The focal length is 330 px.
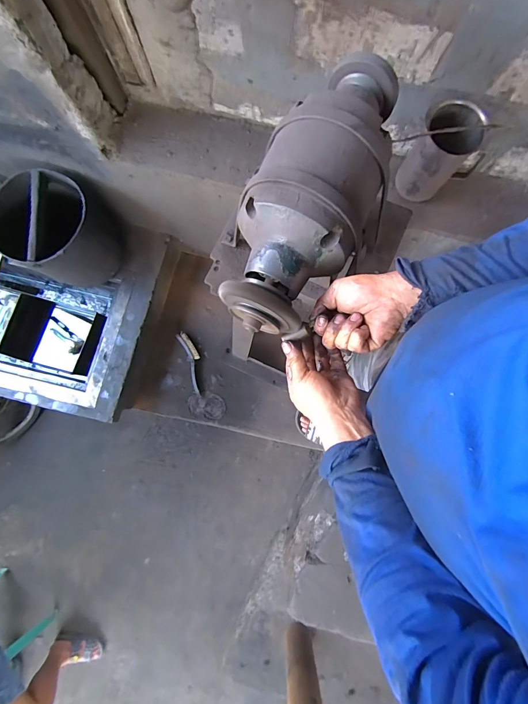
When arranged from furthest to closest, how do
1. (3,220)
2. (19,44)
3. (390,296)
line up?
(3,220), (19,44), (390,296)

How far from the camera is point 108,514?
2.016 metres

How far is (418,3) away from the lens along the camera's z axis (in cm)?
56.7

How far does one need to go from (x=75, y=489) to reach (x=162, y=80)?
2.151m

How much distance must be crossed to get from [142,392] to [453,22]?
4.387 feet

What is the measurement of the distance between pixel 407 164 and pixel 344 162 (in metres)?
0.552

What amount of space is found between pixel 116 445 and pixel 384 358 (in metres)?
1.995

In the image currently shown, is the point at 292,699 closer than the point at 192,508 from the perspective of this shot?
Yes

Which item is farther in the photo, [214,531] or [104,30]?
[214,531]

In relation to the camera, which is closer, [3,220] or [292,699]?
[3,220]

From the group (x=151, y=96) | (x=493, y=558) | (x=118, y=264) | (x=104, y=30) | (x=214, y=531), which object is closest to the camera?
(x=493, y=558)

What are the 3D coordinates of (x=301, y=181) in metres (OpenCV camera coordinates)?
(0.043, -0.193, 0.367)

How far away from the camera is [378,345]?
0.403 meters

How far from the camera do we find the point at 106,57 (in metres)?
0.810

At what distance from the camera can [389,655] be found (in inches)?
10.43

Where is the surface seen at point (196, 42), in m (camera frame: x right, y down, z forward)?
(-0.147, -0.685, 0.724)

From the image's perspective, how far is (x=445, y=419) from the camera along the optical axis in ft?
0.781

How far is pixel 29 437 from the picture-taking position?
207.5 centimetres

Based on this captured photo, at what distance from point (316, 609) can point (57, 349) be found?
1452mm

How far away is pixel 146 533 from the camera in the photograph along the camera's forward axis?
2.013 m

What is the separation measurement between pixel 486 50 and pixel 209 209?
2.455 feet

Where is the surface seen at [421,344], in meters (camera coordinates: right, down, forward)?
(0.145, -0.007, 0.298)

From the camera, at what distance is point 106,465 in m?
2.085
